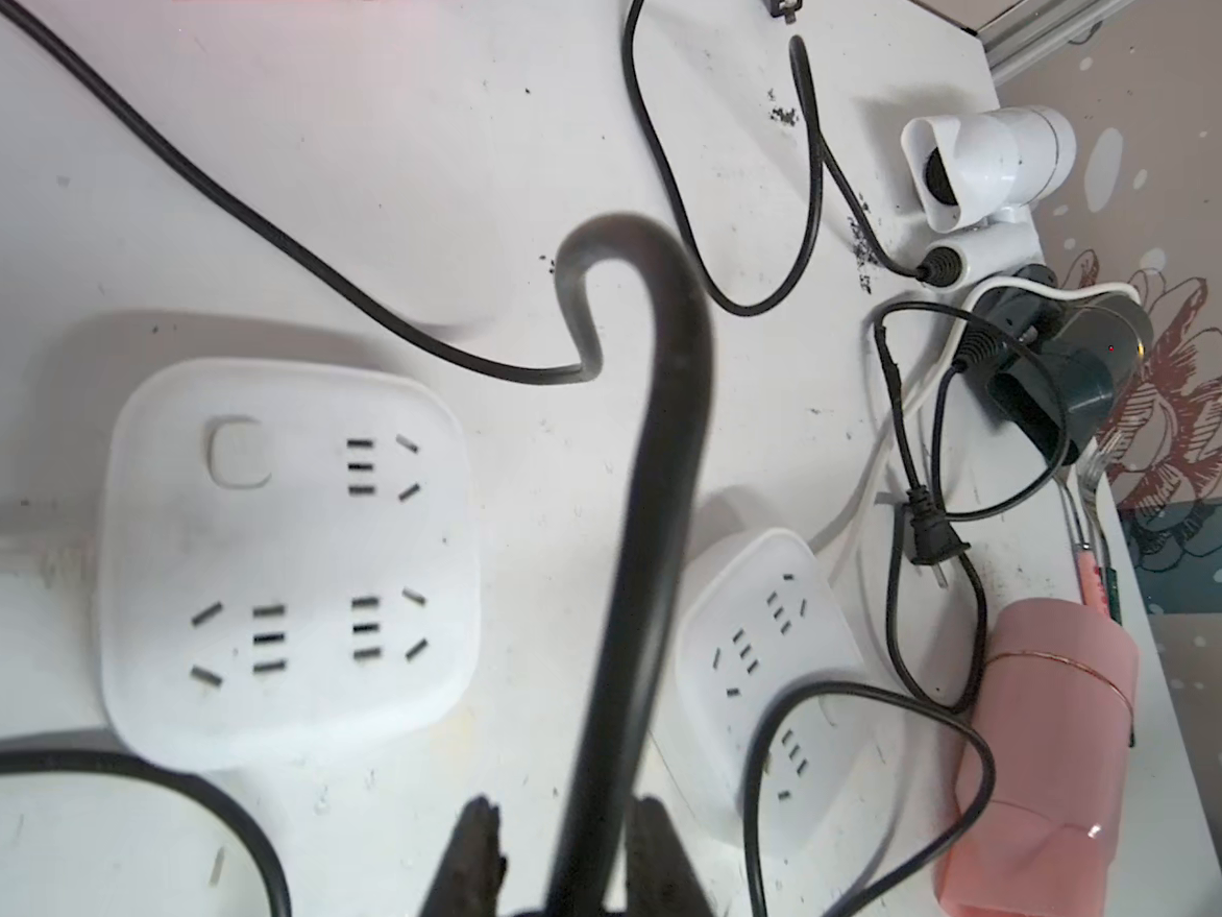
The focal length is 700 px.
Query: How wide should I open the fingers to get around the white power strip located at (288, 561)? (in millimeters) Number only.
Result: 96
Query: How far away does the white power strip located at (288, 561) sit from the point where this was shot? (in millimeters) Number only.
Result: 183
